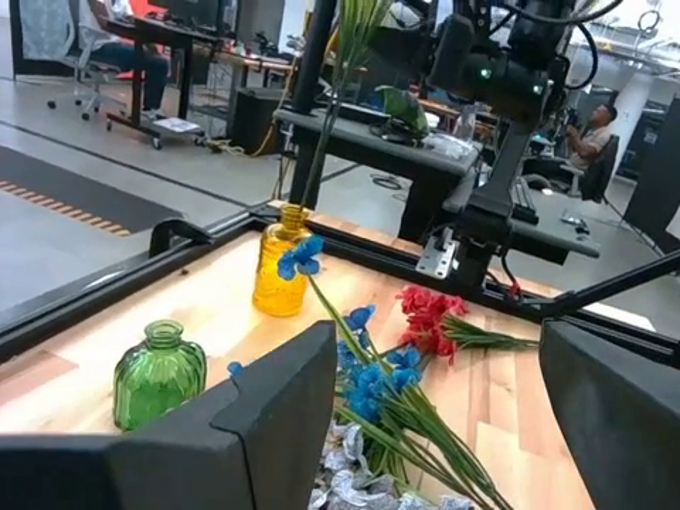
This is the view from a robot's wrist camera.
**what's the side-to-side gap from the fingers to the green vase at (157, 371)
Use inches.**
Left 7.7 in

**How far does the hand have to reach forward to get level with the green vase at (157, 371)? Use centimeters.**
19.9 cm

